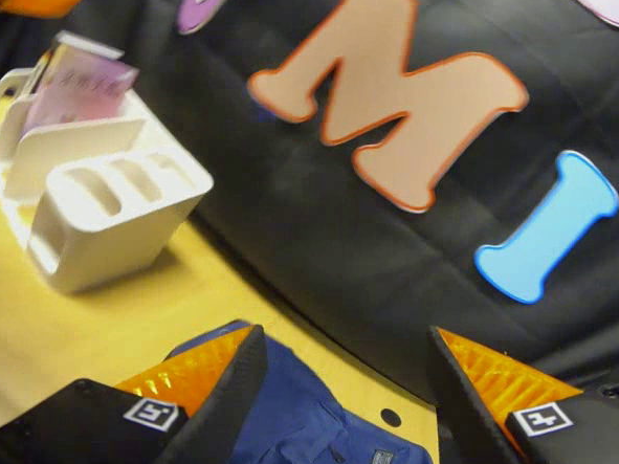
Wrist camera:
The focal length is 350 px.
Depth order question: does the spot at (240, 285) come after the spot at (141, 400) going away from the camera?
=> Yep
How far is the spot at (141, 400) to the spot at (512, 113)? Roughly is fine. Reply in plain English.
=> The spot at (141, 400) and the spot at (512, 113) are 26in apart.
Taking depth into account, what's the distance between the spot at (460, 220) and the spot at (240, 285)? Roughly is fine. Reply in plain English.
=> The distance from the spot at (460, 220) to the spot at (240, 285) is 19in.
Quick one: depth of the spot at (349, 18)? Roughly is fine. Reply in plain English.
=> The spot at (349, 18) is at a depth of 21in.
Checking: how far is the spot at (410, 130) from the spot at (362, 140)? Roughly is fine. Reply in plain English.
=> Going straight from the spot at (410, 130) to the spot at (362, 140) covers 3in.
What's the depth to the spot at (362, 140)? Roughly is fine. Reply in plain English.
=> The camera sees the spot at (362, 140) at a depth of 23in.
